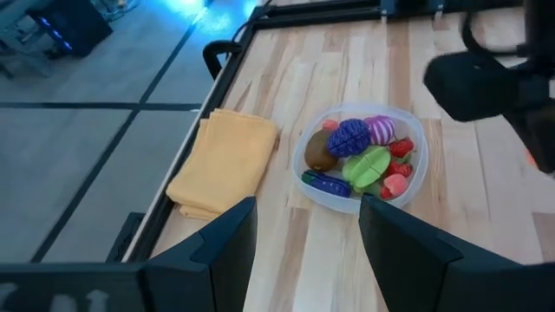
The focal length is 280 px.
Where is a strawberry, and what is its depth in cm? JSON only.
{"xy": [401, 146], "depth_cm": 38.7}
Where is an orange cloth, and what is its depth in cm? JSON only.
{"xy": [218, 177], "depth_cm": 43.4}
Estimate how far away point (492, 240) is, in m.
0.33
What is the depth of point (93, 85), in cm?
249.3
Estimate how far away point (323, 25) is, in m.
0.66
